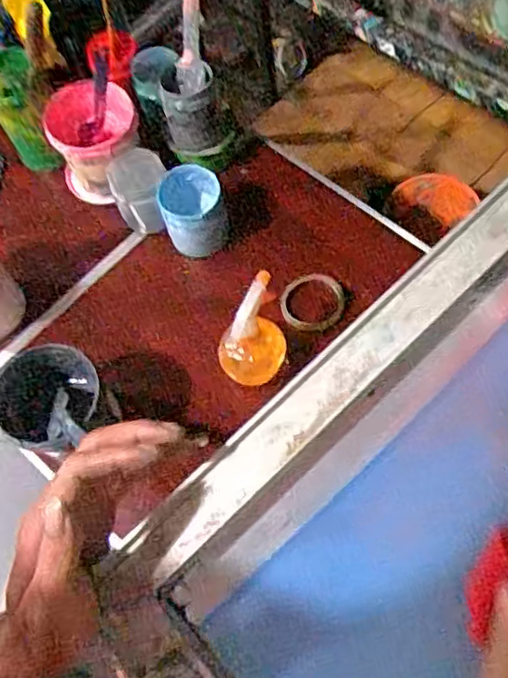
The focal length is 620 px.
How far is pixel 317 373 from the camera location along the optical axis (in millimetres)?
380

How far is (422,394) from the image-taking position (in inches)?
15.29

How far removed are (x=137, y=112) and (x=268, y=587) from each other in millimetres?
770

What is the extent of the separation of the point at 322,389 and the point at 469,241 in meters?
0.134

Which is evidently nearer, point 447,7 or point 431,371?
point 431,371

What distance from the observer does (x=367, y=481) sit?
0.382 metres

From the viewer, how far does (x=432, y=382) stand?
38.9 centimetres

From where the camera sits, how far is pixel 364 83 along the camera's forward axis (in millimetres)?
1707

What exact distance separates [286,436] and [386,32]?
2.793 ft

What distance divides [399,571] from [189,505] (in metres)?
0.131

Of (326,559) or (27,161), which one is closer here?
(326,559)

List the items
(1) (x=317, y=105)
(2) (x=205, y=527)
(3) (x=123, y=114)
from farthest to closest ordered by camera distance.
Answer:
(1) (x=317, y=105) > (3) (x=123, y=114) > (2) (x=205, y=527)

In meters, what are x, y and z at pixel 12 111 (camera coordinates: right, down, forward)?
(-0.343, -0.325, 0.927)

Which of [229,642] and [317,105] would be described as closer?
[229,642]

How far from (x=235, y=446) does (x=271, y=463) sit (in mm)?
25

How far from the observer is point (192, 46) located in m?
0.884

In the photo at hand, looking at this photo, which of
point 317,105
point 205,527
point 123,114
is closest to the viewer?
point 205,527

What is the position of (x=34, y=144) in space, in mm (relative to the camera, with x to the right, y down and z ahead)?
(-330, -293, 974)

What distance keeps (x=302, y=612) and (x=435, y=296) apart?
208mm

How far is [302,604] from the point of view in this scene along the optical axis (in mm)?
365

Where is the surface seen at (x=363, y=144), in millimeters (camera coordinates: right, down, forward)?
(323, -570, 1821)

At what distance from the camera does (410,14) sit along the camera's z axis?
3.327 ft

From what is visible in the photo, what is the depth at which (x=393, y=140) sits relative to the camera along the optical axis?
177.3 cm
